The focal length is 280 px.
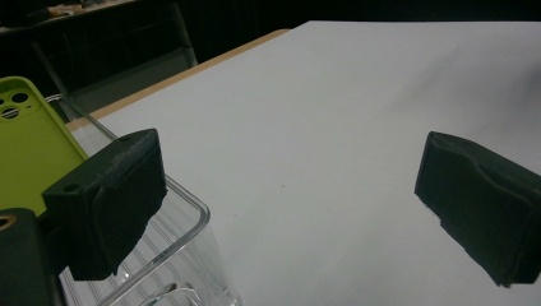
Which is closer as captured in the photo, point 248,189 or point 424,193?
point 424,193

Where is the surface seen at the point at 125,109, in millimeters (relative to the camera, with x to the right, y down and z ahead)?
(-210, -64, 400)

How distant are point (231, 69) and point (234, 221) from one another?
333 mm

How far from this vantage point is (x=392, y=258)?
15.9cm

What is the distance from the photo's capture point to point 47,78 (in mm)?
1277

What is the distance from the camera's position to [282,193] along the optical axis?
0.215 m

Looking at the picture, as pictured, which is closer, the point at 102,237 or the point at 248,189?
the point at 102,237

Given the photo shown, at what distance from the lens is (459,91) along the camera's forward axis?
298 mm

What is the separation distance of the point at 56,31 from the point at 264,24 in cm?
92.1

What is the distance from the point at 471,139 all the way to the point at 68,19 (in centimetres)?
116.1

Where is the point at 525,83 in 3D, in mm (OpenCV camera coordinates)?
(269, -74, 290)

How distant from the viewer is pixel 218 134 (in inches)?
11.93

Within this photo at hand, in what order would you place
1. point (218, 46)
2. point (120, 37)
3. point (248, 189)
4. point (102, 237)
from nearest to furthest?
point (102, 237)
point (248, 189)
point (120, 37)
point (218, 46)

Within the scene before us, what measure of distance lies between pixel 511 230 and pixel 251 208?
16.3 cm

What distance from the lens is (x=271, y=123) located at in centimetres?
30.6

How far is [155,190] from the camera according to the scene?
0.282ft

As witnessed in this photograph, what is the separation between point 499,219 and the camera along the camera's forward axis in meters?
0.064

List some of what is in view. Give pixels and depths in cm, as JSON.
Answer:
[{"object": "phone", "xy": [26, 135], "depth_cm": 23.2}]
